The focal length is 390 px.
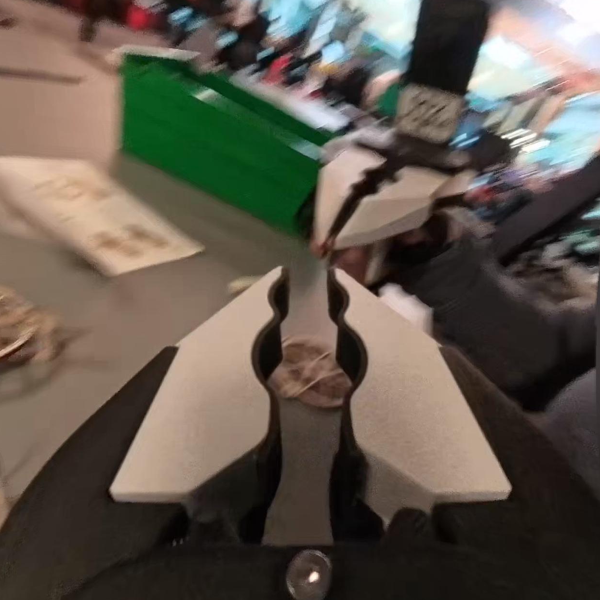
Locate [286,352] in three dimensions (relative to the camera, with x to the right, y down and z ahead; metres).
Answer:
(-0.010, 0.041, 0.296)

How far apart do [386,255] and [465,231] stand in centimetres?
15.1

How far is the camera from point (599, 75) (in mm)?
4870

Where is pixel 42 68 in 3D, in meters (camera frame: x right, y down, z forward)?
(-0.360, -0.322, 0.571)

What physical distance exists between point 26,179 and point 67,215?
0.057 m

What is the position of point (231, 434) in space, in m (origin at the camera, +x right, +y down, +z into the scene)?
(-0.013, 0.026, 0.073)

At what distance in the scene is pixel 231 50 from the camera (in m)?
4.331

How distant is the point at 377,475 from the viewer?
6.8 cm

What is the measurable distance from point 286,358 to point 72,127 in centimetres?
38.1

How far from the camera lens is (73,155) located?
40.4 centimetres

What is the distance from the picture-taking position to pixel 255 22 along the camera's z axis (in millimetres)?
4256

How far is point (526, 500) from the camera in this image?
6.1cm

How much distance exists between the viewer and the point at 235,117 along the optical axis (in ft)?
1.378

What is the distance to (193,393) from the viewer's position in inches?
3.26

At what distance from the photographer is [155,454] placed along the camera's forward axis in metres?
0.070

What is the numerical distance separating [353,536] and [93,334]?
7.32 inches
